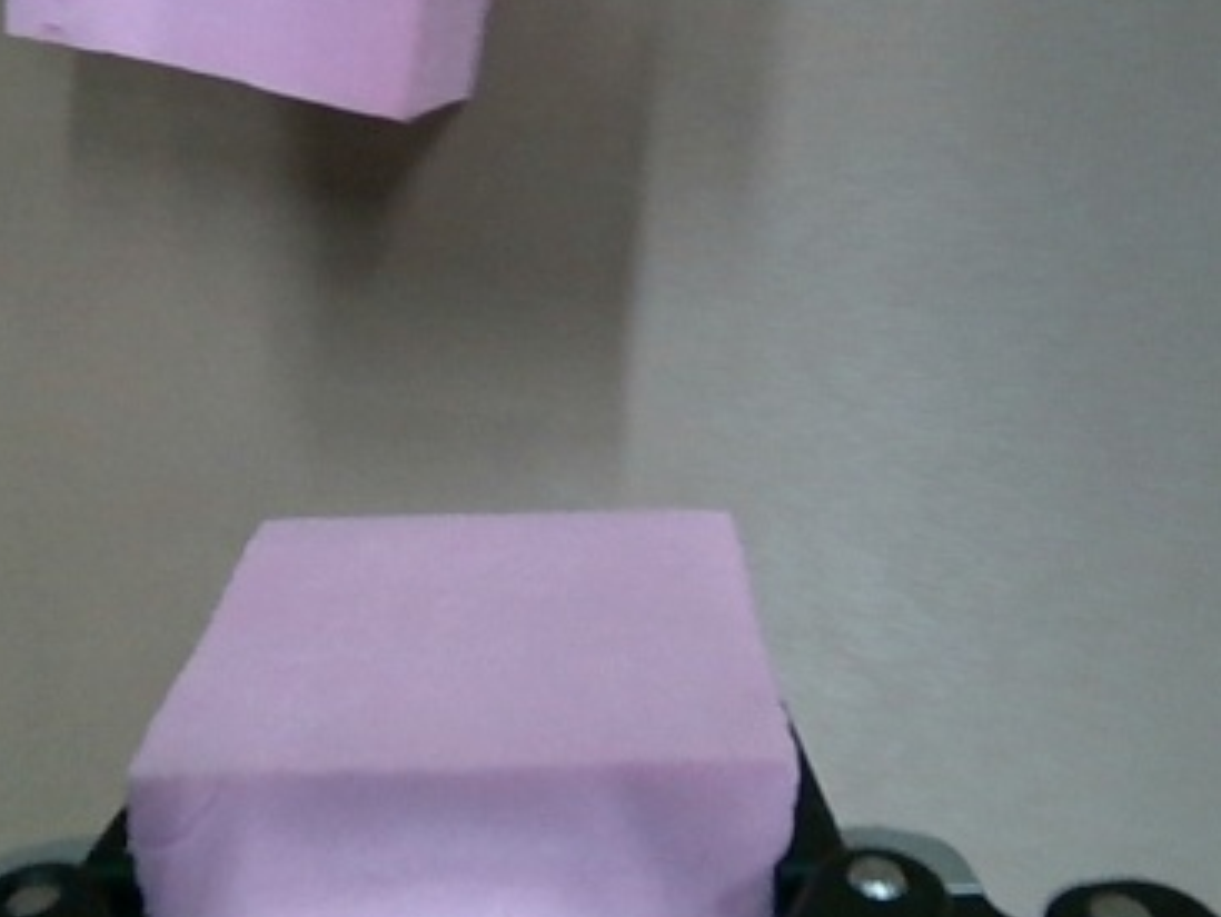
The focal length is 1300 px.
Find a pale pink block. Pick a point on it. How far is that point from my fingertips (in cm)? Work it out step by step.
Where the fingertips would meet: at (490, 748), depth ~ 16.4 cm
Pale pink block: at (468, 765), depth ~ 11.1 cm
Forward = object depth - fingertip depth = 11.1 - 16.4 = -5.3 cm
Right of the fingertips ~ 0.2 cm
Down from the fingertips ~ -1.8 cm
Distance = sqrt(forward**2 + right**2 + down**2) = sqrt((-5.3)**2 + 0.2**2 + (-1.8)**2) = 5.6 cm
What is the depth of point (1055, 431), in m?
0.257
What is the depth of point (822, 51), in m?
0.246
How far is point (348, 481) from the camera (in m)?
0.270
